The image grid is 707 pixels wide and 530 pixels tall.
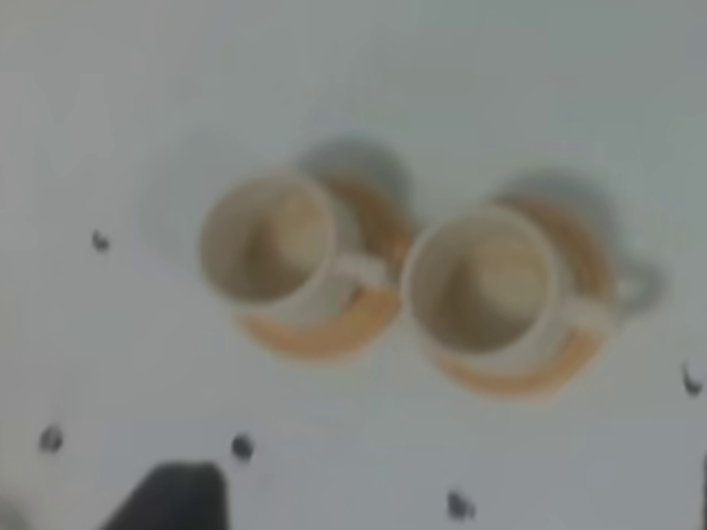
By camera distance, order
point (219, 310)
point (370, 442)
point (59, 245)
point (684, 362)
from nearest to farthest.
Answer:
point (684, 362) < point (370, 442) < point (219, 310) < point (59, 245)

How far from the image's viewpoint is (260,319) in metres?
0.505

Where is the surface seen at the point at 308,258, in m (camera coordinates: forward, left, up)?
(0.485, 0.017, 0.002)

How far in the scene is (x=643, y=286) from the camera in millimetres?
467

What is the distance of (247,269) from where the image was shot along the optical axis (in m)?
0.487

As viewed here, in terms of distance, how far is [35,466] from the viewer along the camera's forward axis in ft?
1.768

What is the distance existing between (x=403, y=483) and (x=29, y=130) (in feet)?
0.771

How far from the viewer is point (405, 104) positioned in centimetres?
51.8

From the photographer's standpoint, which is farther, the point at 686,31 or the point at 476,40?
the point at 476,40

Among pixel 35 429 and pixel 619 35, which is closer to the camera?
pixel 619 35

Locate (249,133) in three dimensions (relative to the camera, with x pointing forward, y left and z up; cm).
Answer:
(54.0, 4.3, 5.5)

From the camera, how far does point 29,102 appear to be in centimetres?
58.5

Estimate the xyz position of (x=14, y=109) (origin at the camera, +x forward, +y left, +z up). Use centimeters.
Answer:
(58.8, 15.2, 7.0)

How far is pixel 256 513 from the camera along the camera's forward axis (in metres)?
0.500

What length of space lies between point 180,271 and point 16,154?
0.338 feet

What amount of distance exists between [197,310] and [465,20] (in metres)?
0.159

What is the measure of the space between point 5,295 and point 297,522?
0.168m

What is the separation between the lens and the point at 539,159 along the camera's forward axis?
0.492 meters

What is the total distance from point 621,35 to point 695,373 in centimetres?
13.2

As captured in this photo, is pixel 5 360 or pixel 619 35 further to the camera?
pixel 5 360

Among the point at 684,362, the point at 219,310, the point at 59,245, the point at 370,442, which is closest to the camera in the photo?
the point at 684,362

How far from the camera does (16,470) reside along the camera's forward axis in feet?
1.778

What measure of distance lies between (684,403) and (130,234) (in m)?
0.238
